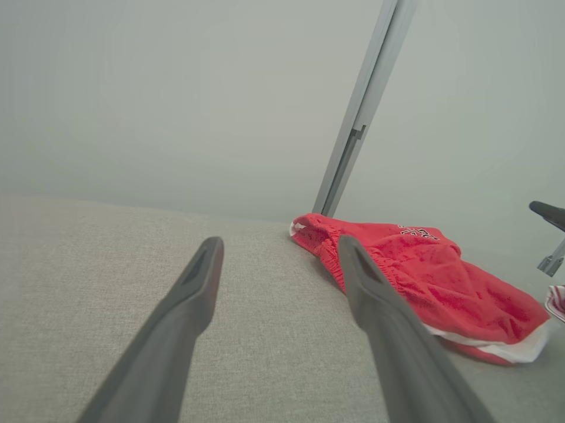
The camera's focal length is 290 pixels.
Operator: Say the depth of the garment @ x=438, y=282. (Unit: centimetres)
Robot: Approximately 33.3cm.
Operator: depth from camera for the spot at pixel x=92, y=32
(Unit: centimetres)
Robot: Approximately 47.3cm.
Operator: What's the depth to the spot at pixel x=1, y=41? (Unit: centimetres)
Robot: Approximately 44.4cm.
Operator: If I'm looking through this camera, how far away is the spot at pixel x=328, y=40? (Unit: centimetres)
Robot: Approximately 57.5cm.
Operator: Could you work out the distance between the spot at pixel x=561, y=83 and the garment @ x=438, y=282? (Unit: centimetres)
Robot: Approximately 78.3cm.
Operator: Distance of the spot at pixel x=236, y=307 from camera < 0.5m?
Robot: Yes.
